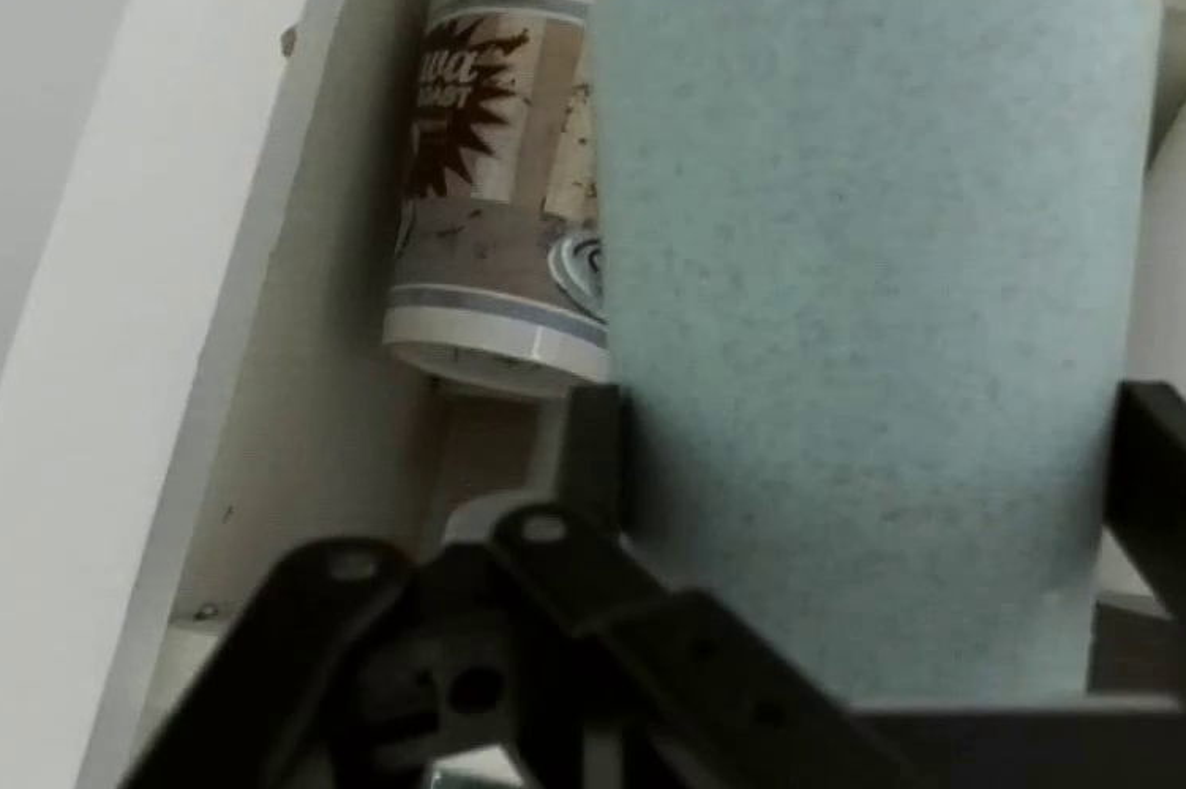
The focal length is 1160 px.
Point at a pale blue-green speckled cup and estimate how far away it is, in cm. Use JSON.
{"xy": [875, 49], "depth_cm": 13.9}
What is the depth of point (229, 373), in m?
0.245
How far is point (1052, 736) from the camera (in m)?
0.093
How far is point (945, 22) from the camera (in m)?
0.139
